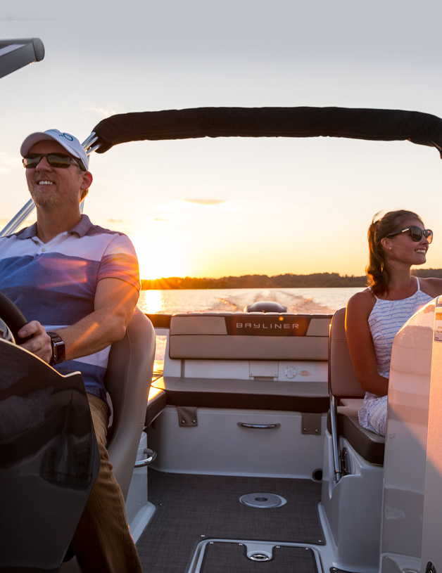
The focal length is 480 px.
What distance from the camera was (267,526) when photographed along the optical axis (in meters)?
2.22

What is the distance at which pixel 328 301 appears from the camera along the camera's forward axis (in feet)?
11.2

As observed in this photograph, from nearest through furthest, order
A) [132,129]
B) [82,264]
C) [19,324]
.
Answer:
[19,324] → [82,264] → [132,129]

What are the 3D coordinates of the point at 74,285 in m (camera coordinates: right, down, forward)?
(-0.47, 0.00, 1.55)

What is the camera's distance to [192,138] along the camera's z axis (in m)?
2.54

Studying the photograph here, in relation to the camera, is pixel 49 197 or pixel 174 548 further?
pixel 174 548

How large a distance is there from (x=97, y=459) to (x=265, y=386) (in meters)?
2.18

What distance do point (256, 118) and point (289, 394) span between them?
5.13ft

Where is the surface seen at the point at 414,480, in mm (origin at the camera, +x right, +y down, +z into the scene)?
(428, 431, 1064)

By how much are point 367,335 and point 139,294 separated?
0.98 meters

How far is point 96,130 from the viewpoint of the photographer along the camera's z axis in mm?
2412

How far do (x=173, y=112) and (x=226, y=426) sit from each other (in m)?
1.81

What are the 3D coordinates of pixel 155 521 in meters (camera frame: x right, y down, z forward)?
(-0.31, 1.12, 2.29)

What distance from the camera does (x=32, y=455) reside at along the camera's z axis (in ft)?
2.32

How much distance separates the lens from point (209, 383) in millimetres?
3123

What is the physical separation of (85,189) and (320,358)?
6.77 feet

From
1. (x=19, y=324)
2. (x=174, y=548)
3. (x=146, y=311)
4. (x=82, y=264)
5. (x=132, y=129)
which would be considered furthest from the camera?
(x=146, y=311)

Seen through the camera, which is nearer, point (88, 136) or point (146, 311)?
point (88, 136)

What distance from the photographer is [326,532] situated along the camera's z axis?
2.14 metres

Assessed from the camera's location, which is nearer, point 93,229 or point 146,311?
point 93,229

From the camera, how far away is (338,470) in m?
2.02

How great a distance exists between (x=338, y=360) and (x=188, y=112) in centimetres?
141

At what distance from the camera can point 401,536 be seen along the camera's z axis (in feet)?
3.74
